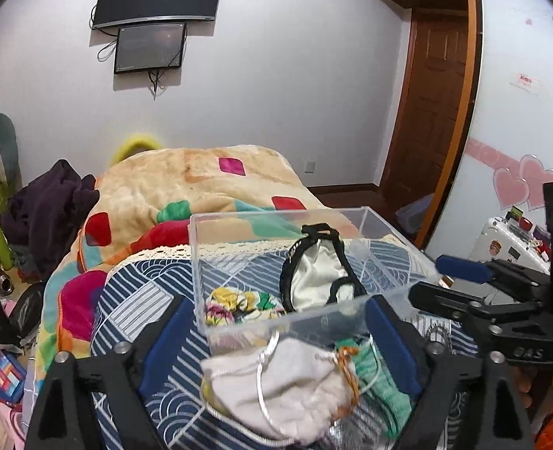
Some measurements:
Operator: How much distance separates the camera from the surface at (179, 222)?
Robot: Roughly 47.8cm
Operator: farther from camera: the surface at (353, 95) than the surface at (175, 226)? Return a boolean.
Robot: True
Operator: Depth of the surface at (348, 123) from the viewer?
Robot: Roughly 185.9cm
